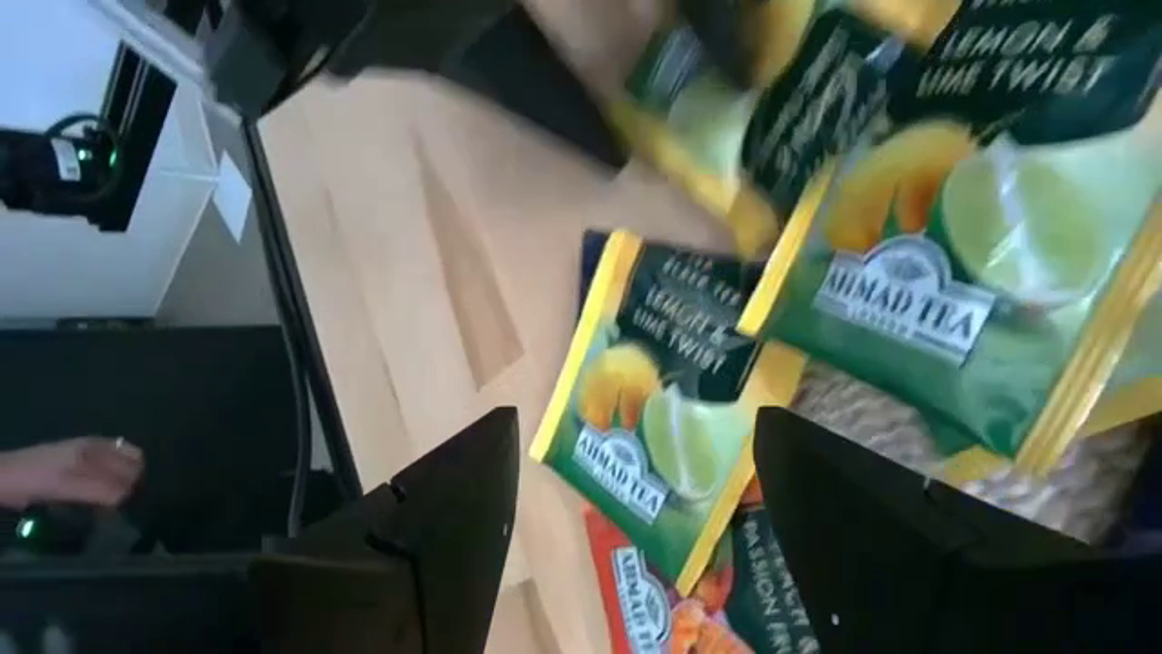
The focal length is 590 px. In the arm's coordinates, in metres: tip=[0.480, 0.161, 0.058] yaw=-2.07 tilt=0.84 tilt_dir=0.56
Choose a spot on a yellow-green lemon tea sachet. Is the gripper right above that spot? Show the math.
Yellow-green lemon tea sachet: at (667, 382)
Where the gripper would land: (753, 409)
Error right in the image ≈ -0.027 m
Error up in the image ≈ 0.005 m
Image right, in the arm's axes = (cos(yaw), sin(yaw)) = (cos(-2.07), sin(-2.07)) = (-0.479, -0.878)
Image up, in the arm's axes = (-sin(yaw), cos(yaw)) = (0.878, -0.479)
Move = error right × image right + error up × image up = -0.027 × (-0.479, -0.878) + 0.005 × (0.878, -0.479) = (0.017, 0.021) m
Target = tip + move = (0.480, 0.161) + (0.017, 0.021) = (0.497, 0.182) m
Distance to move = √(0.017² + 0.021²) = 0.027 m
Lined up (within 0.02 m)? 0.027 ≥ 0.02, so no
